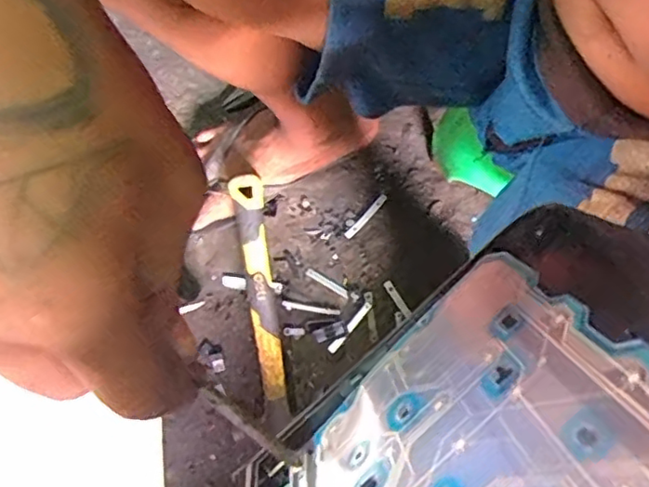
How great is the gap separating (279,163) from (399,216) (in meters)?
0.161

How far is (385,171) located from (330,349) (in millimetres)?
219

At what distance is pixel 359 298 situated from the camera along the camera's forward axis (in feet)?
2.324

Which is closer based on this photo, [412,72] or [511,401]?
[511,401]

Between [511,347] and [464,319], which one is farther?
[464,319]

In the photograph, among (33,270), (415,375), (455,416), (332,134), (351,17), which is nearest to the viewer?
(33,270)

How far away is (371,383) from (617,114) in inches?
10.15

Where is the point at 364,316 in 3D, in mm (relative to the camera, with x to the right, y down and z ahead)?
(45, 82, 699)

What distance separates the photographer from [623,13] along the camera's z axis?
0.346m

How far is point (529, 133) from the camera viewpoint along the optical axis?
451mm

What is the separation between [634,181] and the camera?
1.132 feet

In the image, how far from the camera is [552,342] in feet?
0.503

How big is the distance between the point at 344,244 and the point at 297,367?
0.490 feet

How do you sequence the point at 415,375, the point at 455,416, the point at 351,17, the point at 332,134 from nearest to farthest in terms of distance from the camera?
the point at 455,416 → the point at 415,375 → the point at 351,17 → the point at 332,134

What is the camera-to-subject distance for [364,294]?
70.9 cm

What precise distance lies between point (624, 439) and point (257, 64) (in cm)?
35.4

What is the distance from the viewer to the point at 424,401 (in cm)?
17.8

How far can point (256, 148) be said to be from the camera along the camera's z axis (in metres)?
0.668

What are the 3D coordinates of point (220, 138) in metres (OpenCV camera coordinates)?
(-0.117, -0.119, 0.704)

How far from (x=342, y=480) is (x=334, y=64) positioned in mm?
284

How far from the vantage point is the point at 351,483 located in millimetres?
176

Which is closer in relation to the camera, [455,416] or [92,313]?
[92,313]

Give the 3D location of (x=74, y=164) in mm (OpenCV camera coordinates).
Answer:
(-55, -17, 139)
